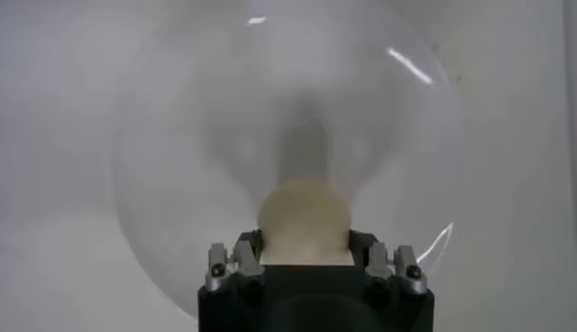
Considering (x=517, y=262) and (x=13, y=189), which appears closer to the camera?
(x=13, y=189)

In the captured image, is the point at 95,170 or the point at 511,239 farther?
the point at 511,239

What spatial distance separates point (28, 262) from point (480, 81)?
44.7 centimetres

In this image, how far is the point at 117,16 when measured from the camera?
261 millimetres

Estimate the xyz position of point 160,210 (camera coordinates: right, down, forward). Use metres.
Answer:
(-0.113, 0.037, 0.252)

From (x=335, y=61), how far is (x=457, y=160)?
0.151 metres

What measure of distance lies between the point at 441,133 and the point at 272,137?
162 mm

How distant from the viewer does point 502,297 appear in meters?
0.290

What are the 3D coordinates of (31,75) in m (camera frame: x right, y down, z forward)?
(-0.225, -0.079, 0.253)

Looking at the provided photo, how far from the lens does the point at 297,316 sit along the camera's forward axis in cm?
12.3

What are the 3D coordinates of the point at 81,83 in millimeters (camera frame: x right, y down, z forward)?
(-185, -74, 257)

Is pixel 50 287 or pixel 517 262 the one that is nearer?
pixel 50 287

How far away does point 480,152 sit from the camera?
0.289 metres

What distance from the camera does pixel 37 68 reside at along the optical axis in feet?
0.831

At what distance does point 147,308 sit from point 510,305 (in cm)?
34.6

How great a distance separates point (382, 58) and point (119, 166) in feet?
0.820

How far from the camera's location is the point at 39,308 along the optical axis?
0.819ft

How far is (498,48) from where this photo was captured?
0.294 metres

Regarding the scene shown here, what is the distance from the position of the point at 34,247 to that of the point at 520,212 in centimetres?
45.3

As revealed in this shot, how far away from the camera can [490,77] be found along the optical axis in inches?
11.52

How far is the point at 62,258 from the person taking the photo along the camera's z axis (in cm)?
25.3
